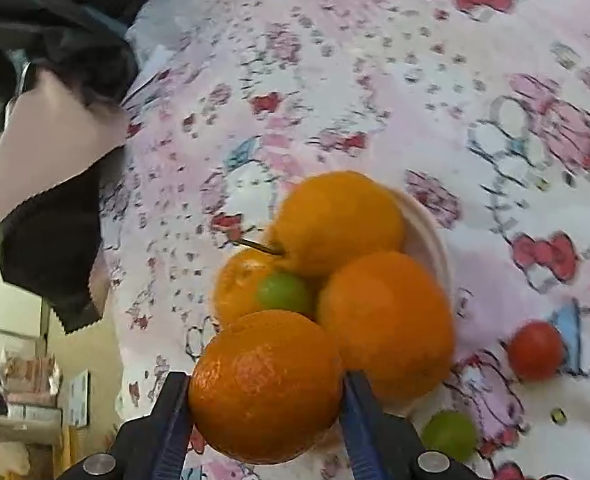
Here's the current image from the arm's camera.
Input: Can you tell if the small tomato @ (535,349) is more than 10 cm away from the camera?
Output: yes
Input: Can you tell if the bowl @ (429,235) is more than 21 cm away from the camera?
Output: yes
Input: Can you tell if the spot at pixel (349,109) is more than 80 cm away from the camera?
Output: no
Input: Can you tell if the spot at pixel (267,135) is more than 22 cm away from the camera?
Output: yes
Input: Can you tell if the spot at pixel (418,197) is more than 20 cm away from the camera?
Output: yes
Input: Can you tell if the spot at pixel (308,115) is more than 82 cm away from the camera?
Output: no
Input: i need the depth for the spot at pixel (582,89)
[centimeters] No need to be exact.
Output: 22
